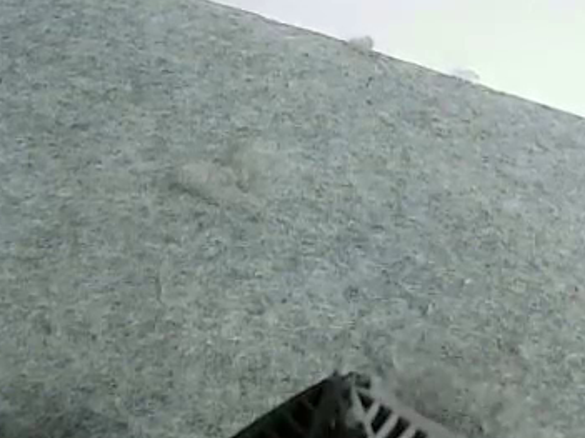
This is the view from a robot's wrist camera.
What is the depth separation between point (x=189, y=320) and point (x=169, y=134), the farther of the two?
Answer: It's 0.079 metres deeper.
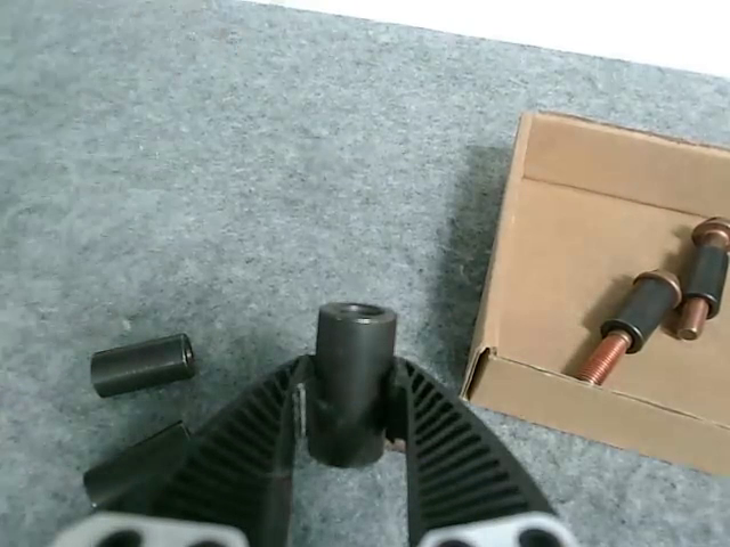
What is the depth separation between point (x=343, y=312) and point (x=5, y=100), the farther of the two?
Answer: It's 0.186 metres deeper.
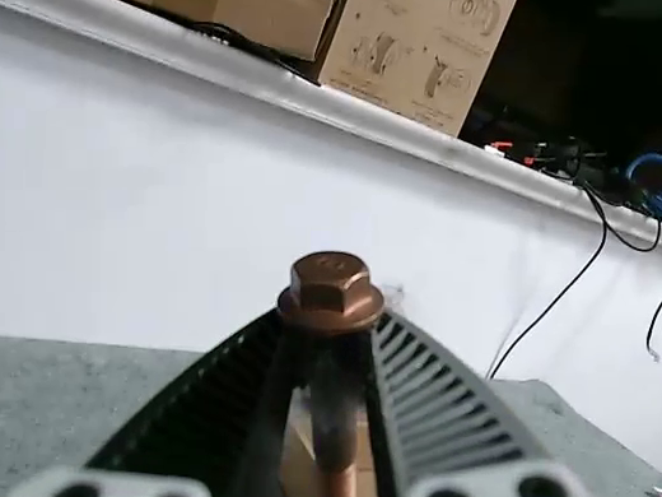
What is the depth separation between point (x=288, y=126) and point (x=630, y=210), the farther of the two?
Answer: It's 0.221 metres deeper.
